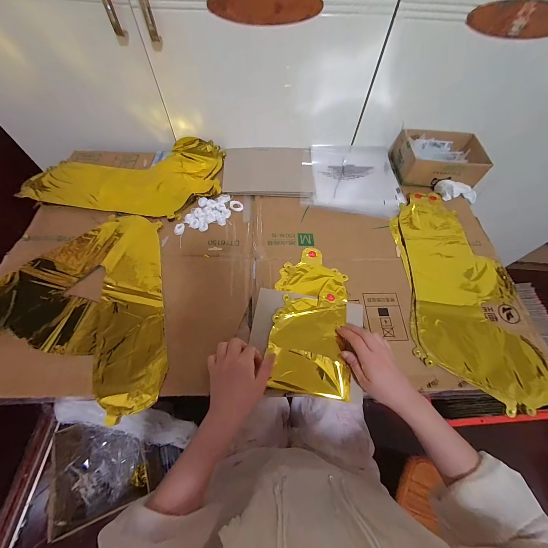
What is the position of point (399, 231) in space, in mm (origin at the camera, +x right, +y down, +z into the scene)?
(277, -94, 545)

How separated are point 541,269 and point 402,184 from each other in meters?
1.60

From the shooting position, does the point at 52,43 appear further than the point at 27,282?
Yes

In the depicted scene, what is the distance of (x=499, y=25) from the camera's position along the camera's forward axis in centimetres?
46.1

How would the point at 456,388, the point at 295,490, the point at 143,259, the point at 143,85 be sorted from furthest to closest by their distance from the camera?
the point at 143,85, the point at 143,259, the point at 456,388, the point at 295,490

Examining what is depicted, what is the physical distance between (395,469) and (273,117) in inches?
40.31

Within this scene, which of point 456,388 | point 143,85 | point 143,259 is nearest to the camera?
point 456,388

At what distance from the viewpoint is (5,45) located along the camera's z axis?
525 mm

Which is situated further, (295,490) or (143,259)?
(143,259)

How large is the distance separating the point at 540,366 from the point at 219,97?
32.83 inches

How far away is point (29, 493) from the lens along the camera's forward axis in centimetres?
92.4

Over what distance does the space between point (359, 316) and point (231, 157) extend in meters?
0.52

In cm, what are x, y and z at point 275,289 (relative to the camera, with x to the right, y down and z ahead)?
(0.3, 2.9, 46.6)

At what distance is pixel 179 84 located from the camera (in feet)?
1.79

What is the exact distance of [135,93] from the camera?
567 millimetres

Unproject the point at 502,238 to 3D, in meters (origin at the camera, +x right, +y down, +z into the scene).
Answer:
(1.121, -0.175, 1.218)

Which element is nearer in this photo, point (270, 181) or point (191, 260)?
point (191, 260)

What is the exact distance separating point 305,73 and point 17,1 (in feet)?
1.80

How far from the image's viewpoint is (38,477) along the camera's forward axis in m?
0.96

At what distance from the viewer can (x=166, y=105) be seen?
1.867ft

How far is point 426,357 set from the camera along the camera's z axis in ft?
1.39

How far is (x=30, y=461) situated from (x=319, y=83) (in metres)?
1.57

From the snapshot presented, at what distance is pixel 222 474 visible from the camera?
402 millimetres
